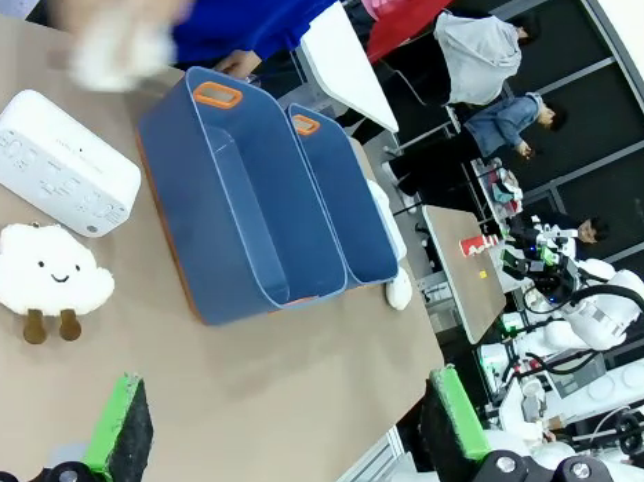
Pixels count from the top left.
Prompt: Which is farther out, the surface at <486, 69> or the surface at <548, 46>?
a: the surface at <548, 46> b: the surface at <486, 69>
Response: a

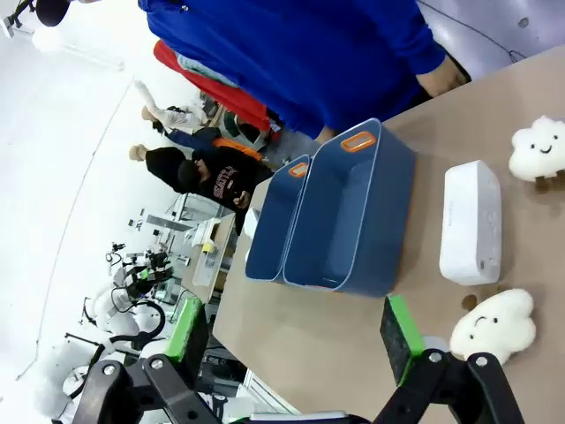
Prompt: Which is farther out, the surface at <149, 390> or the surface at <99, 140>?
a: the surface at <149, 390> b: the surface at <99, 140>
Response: b

